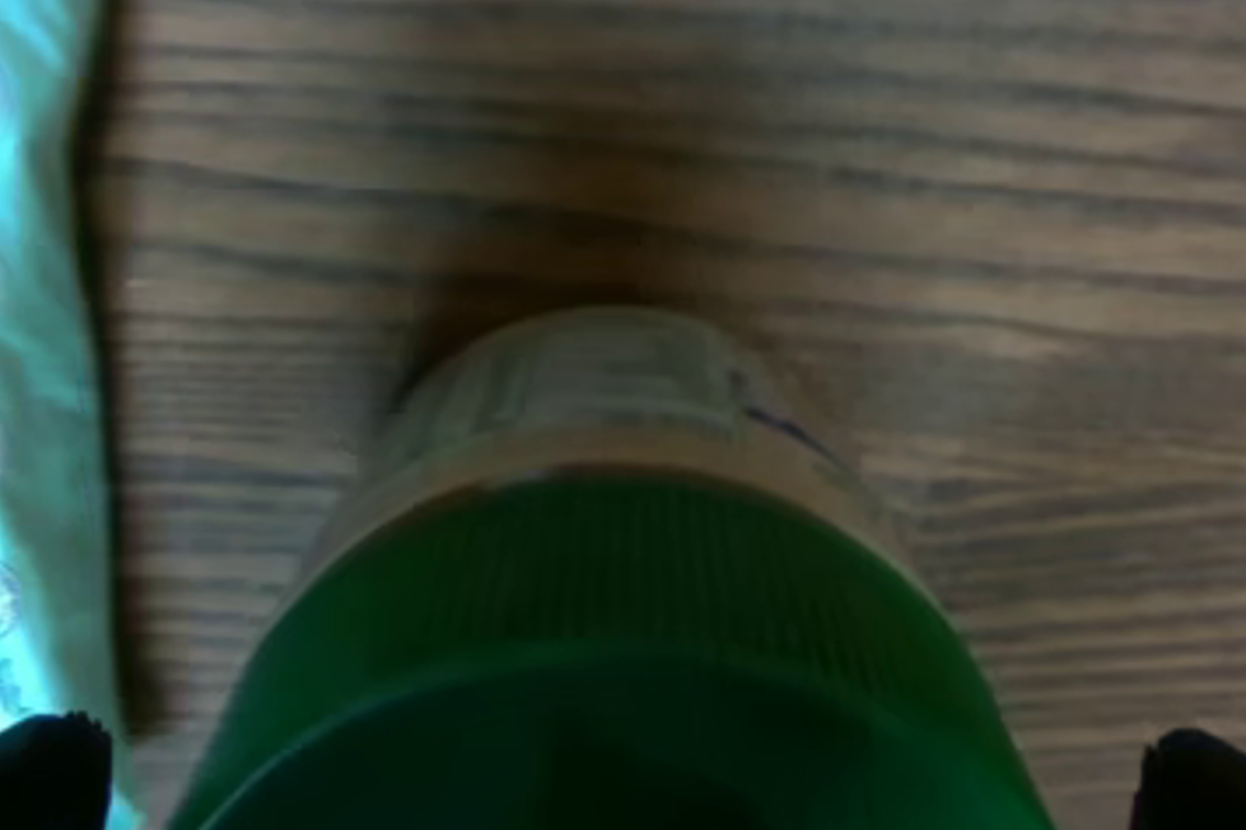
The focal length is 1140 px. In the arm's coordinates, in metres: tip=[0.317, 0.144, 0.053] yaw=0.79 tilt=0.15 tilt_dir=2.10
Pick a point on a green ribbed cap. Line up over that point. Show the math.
Green ribbed cap: pixel (610, 768)
Going straight down, the gripper lands at: (611, 501)
Offset right in the picture ≈ -0.002 m
Offset up in the picture ≈ 0.021 m (as if seen from straight overhead; perspective puts the point's pixel below the landing spot)
Picture right, in the arm's axes = (cos(yaw), sin(yaw)) = (cos(0.79), sin(0.79)) = (0.704, 0.710)
Picture up, in the arm's axes = (-sin(yaw), cos(yaw)) = (-0.710, 0.704)
Move = offset right · picture right + offset up · picture up = -0.002 · (0.704, 0.710) + 0.021 · (-0.710, 0.704) = (-0.016, 0.013) m
New position = tip + move = (0.317, 0.144) + (-0.016, 0.013) = (0.301, 0.157) m
Distance to move = √((-0.016)² + 0.013²) = 0.021 m
Already lined up (within 0.02 m)? 0.021 ≥ 0.02, so no
